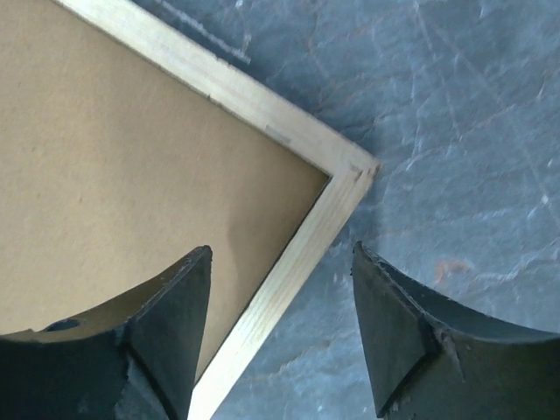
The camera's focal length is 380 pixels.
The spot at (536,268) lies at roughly 0.18 meters from the camera.
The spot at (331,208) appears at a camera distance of 0.17 meters.
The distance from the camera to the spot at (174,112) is 0.16 meters.
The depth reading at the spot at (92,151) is 0.17 meters.
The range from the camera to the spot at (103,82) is 0.16 meters.
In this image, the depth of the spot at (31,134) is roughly 0.17 meters.
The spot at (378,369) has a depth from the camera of 0.11 meters.
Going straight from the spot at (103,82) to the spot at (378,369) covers 0.15 meters.
